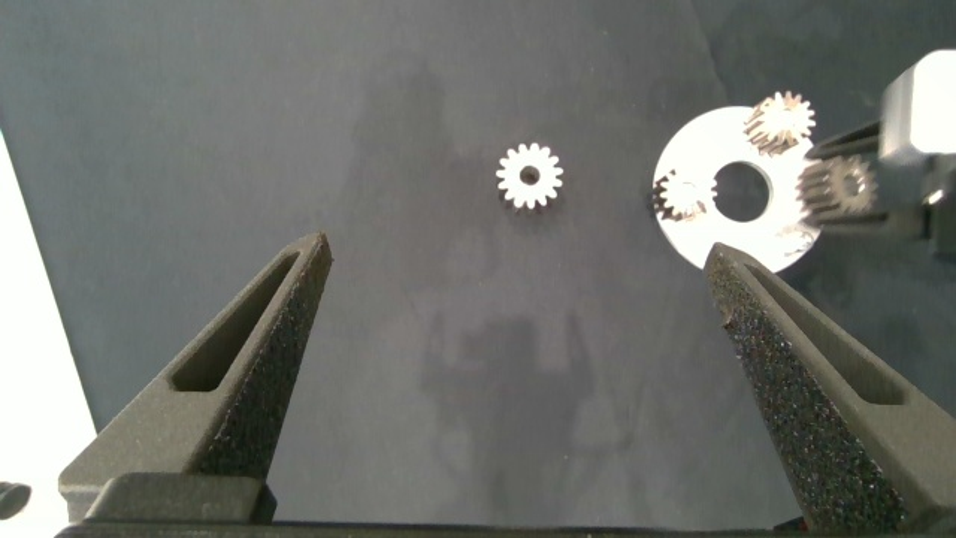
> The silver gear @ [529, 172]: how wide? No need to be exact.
47 millimetres
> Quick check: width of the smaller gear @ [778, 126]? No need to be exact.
50 millimetres
